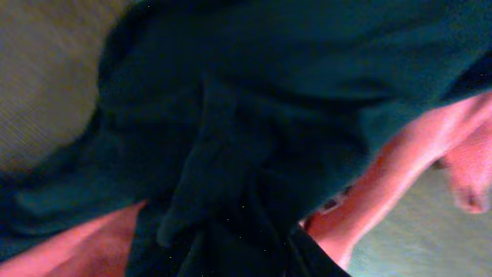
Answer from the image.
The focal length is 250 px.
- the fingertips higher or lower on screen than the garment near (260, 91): Lower
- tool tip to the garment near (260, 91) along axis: 5 cm
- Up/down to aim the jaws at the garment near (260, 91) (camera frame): Up
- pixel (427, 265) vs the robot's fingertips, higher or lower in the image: Lower
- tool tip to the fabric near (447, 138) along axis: 5 cm
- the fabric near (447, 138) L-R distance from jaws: Right by 11 cm
